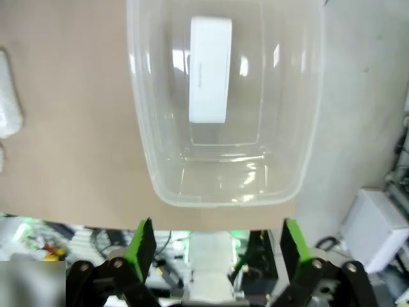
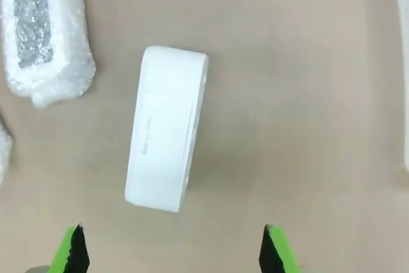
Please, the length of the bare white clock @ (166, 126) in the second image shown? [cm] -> 12.9 cm
